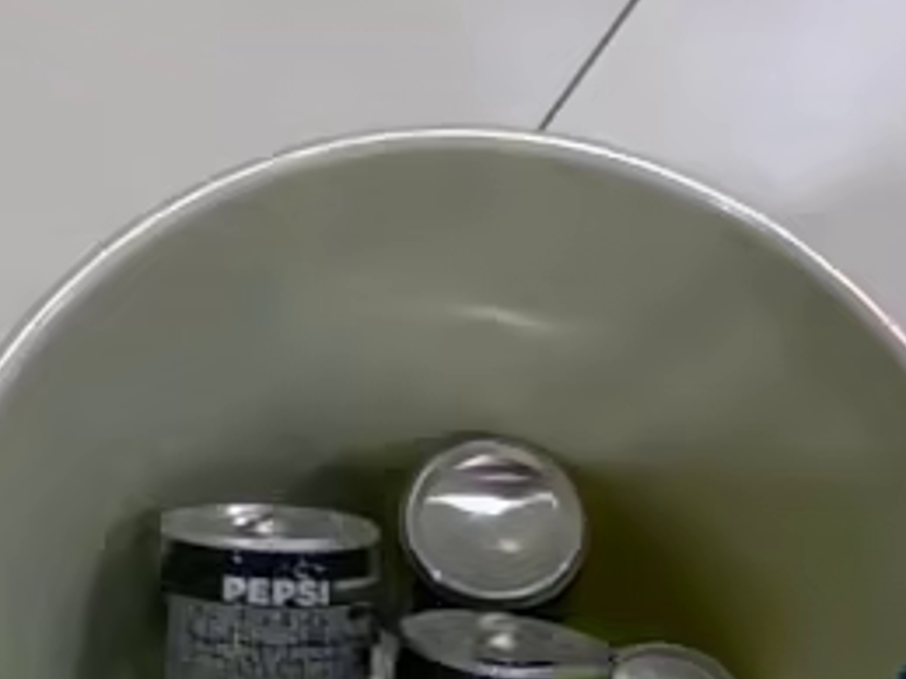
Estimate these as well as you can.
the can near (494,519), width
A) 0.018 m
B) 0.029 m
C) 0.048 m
C
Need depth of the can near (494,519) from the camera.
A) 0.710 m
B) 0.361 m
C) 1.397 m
B
